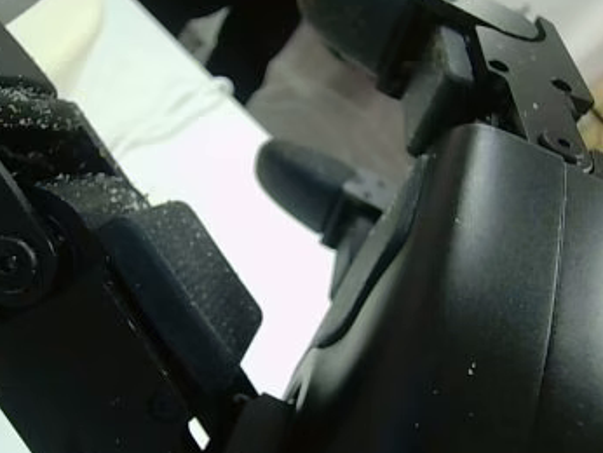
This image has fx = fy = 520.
If I'm looking through this camera, how far away is pixel [335, 74] (inches)?
Answer:
About 117.5 in.
How far away does pixel [349, 138] sit from the point where this was shot (inches)?
Answer:
About 100.8 in.
I need to know: is pixel [117, 91] over 34 in from the camera? Write 1 for yes and 0 for no.
Answer:
0
Need to know the nearer one: pixel [239, 161] or pixel [600, 58].
Answer:
Pixel [239, 161].
Depth estimate for pixel [223, 107], please. Answer in inches.
Answer:
About 21.8 in.
Checking: how far is pixel [279, 291] from my camera right now (inches)?
Answer:
About 16.7 in.
Can you measure pixel [600, 58] to pixel [117, 91] (inches)?
Answer:
About 123.8 in.
